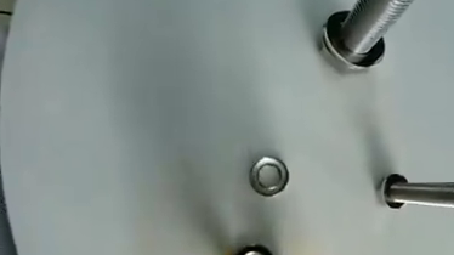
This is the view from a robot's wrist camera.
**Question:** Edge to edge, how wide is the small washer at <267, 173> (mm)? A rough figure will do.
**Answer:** roughly 19 mm

